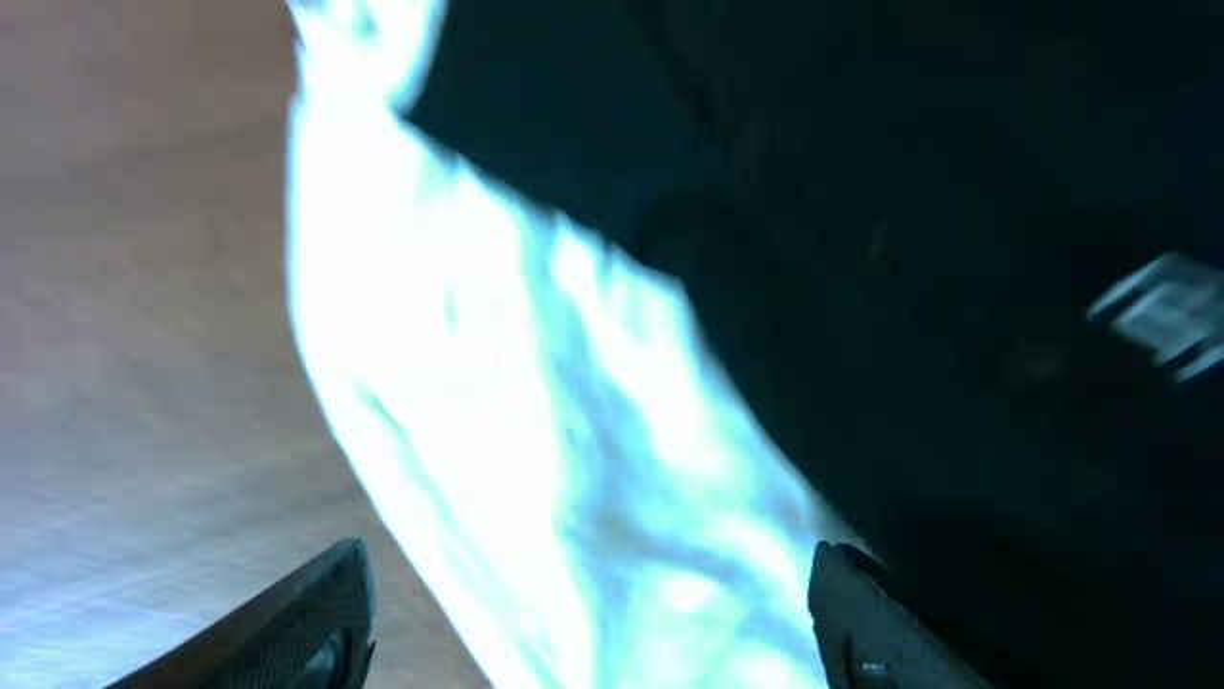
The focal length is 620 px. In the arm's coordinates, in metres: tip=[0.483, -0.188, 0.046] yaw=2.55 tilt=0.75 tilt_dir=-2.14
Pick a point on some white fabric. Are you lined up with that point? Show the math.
White fabric: at (605, 519)
Spot straight below the gripper: (611, 563)
Gap right in the image ~ -0.002 m
Gap up in the image ~ 0.011 m
Image right, in the arm's axes = (cos(yaw), sin(yaw)) = (cos(2.55), sin(2.55)) = (-0.830, 0.558)
Image up, in the arm's axes = (-sin(yaw), cos(yaw)) = (-0.558, -0.830)
Move = gap right * image right + gap up * image up = -0.002 * (-0.830, 0.558) + 0.011 * (-0.558, -0.830) = (-0.004, -0.010) m
New position = tip + move = (0.483, -0.188) + (-0.004, -0.010) = (0.479, -0.198) m
Distance to move = sqrt((-0.004)**2 + (-0.010)**2) = 0.011 m
Lined up (within 0.02 m)? 0.011 < 0.02, so yes
